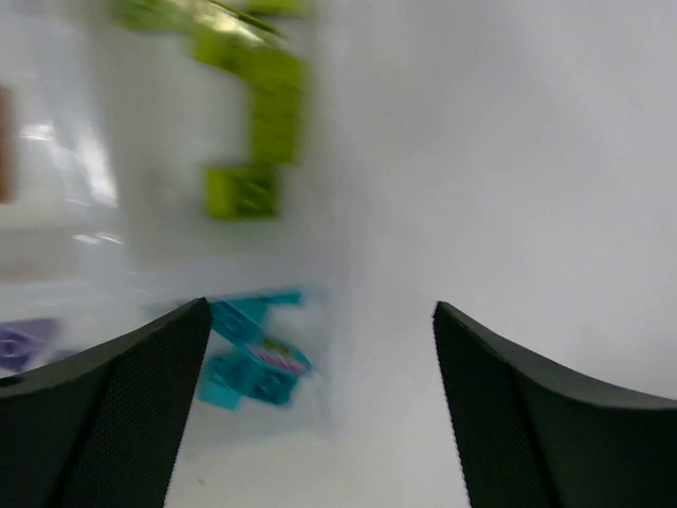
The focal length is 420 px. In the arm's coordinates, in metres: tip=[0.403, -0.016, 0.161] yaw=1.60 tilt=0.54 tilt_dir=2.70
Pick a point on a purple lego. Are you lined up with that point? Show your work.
Purple lego: pixel (21, 345)
Spot straight below the gripper: (275, 202)
Offset right in the image ≈ -0.169 m
Offset up in the image ≈ -0.084 m
Image right, in the arm's axes = (cos(yaw), sin(yaw)) = (cos(1.60), sin(1.60)) = (-0.029, 1.000)
Image up, in the arm's axes = (-sin(yaw), cos(yaw)) = (-1.000, -0.029)
Move = offset right · image right + offset up · image up = -0.169 · (-0.029, 1.000) + (-0.084) · (-1.000, -0.029) = (0.089, -0.167) m
Target = tip + move = (0.403, -0.016) + (0.089, -0.167) = (0.492, -0.183) m
Distance to move = √(0.089² + (-0.167)²) = 0.189 m
Lined up (within 0.02 m)? 0.189 ≥ 0.02, so no
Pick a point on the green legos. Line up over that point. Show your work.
Green legos: pixel (254, 127)
Spot straight below the gripper: (275, 202)
Offset right in the image ≈ -0.011 m
Offset up in the image ≈ 0.048 m
Image right, in the arm's axes = (cos(yaw), sin(yaw)) = (cos(1.60), sin(1.60)) = (-0.029, 1.000)
Image up, in the arm's axes = (-sin(yaw), cos(yaw)) = (-1.000, -0.029)
Move = offset right · image right + offset up · image up = -0.011 · (-0.029, 1.000) + 0.048 · (-1.000, -0.029) = (-0.048, -0.012) m
Target = tip + move = (0.403, -0.016) + (-0.048, -0.012) = (0.355, -0.028) m
Distance to move = √((-0.048)² + (-0.012)²) = 0.049 m
Lined up before the move (within 0.02 m)? 0.049 ≥ 0.02, so no
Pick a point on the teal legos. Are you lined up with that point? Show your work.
Teal legos: pixel (249, 360)
Spot straight below the gripper: (275, 202)
Offset right in the image ≈ -0.026 m
Offset up in the image ≈ -0.112 m
Image right, in the arm's axes = (cos(yaw), sin(yaw)) = (cos(1.60), sin(1.60)) = (-0.029, 1.000)
Image up, in the arm's axes = (-sin(yaw), cos(yaw)) = (-1.000, -0.029)
Move = offset right · image right + offset up · image up = -0.026 · (-0.029, 1.000) + (-0.112) · (-1.000, -0.029) = (0.113, -0.023) m
Target = tip + move = (0.403, -0.016) + (0.113, -0.023) = (0.516, -0.039) m
Distance to move = √(0.113² + (-0.023)²) = 0.115 m
Lined up (within 0.02 m)? 0.115 ≥ 0.02, so no
